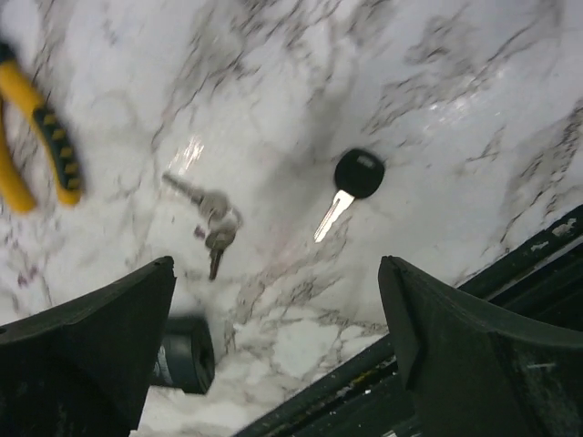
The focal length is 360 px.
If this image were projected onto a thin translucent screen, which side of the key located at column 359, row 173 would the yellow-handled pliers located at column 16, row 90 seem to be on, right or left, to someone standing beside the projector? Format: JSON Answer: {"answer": "left"}
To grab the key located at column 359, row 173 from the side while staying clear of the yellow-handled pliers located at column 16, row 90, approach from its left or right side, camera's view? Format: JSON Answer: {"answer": "right"}
